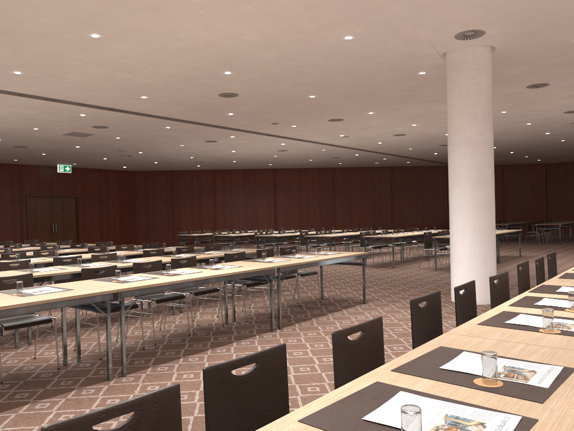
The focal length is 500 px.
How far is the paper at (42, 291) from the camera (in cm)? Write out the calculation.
Edge pixels: (24, 293), (63, 288)
Real size ≈ 36.5 cm
Size in pixels = sqrt((63 - 24)^2 + (293 - 288)^2) = 39 px
Distance = focal length * real size / size in pixels = 500 * 36.5 / 39 = 467.9 cm
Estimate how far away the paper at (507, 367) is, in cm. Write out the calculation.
Edge pixels: (449, 361), (555, 378)
Real size ≈ 43.3 cm
Size in pixels = sqrt((555 - 449)^2 + (378 - 361)^2) = 107 px
Distance = focal length * real size / size in pixels = 500 * 43.3 / 107 = 202.3 cm
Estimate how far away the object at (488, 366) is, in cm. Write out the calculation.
Edge pixels: (489, 350), (489, 385)
Real size ≈ 13.0 cm
Size in pixels = 385 - 350 = 35 px
Distance = focal length * real size / size in pixels = 500 * 13.0 / 35 = 185.7 cm
